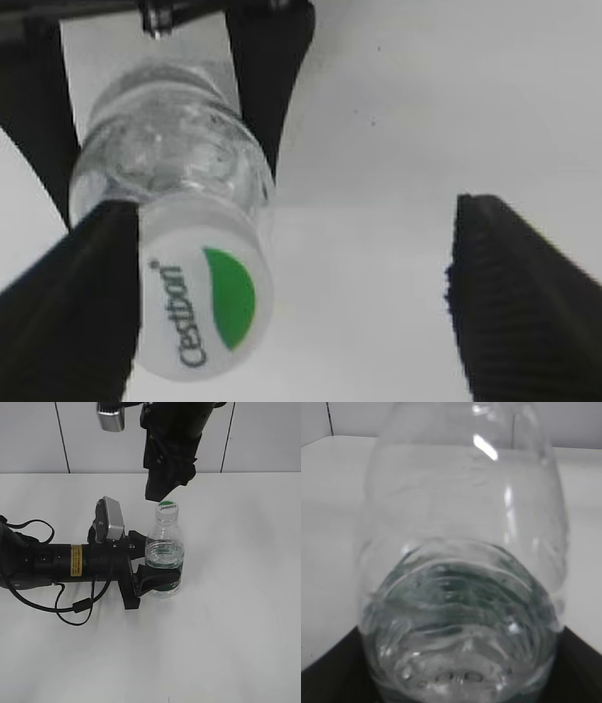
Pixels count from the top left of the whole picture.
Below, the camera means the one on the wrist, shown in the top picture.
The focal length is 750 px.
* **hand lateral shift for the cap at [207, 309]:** 1.8 centimetres to the left
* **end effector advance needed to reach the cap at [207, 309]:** 1.4 centimetres
